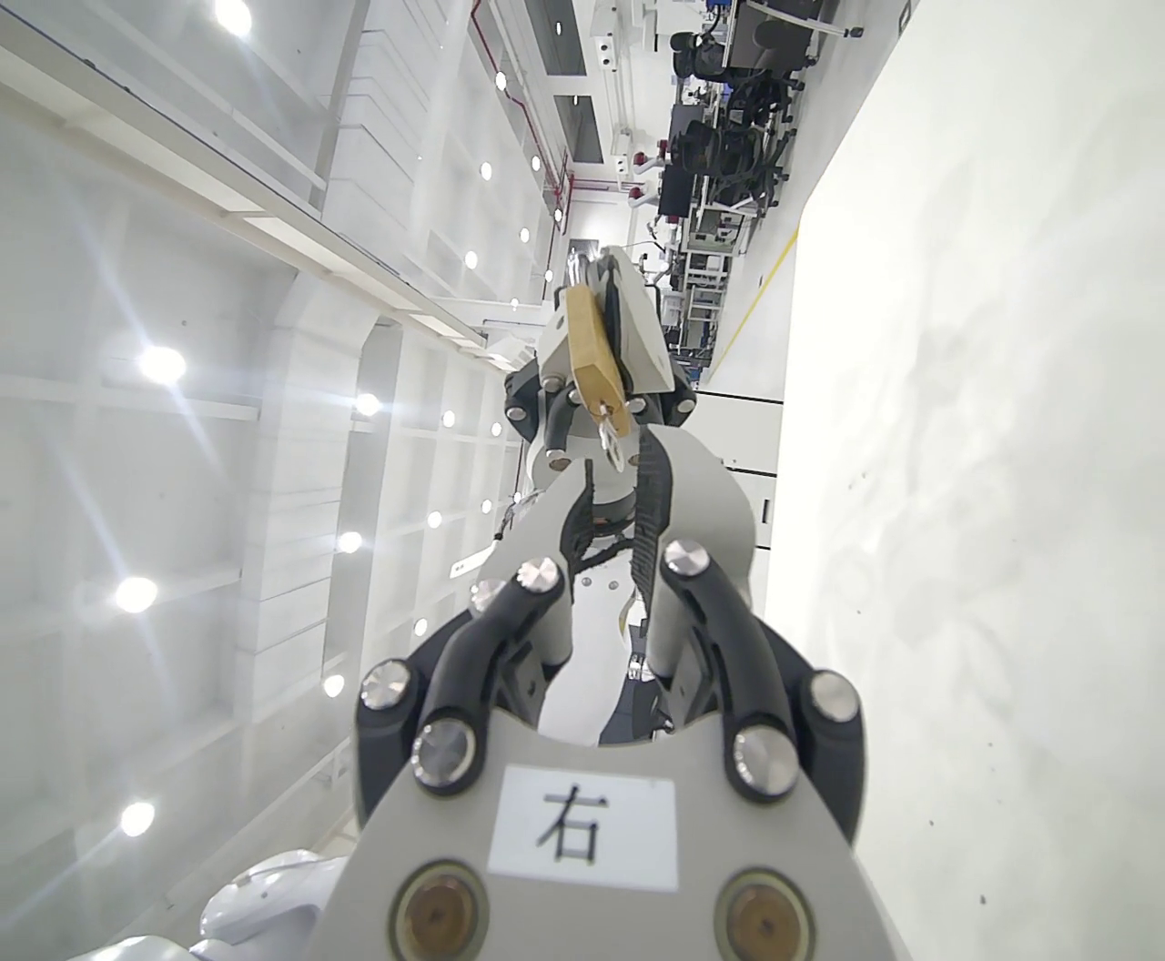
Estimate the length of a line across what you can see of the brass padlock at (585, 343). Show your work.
Actual span ≈ 5.2 cm
Endpoints: (568, 287), (615, 435)
Apparent span = √((615 - 568)² + (435 - 287)²) = 155 px
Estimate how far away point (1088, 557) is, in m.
0.139
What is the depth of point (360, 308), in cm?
375.3
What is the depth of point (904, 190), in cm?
28.9
